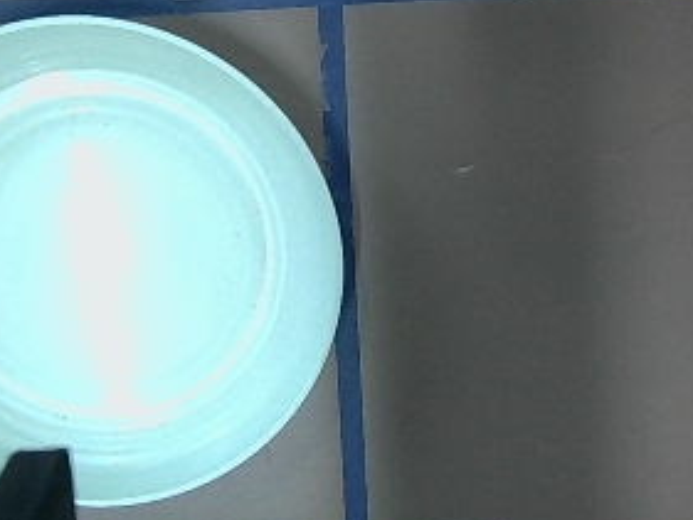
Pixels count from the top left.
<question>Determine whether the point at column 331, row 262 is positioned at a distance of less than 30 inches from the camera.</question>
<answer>Yep</answer>
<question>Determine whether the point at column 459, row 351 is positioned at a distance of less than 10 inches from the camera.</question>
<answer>Nope</answer>
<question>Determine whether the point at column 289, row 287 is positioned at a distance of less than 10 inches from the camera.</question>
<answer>Nope</answer>
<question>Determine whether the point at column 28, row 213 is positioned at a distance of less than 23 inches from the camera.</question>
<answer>Yep</answer>
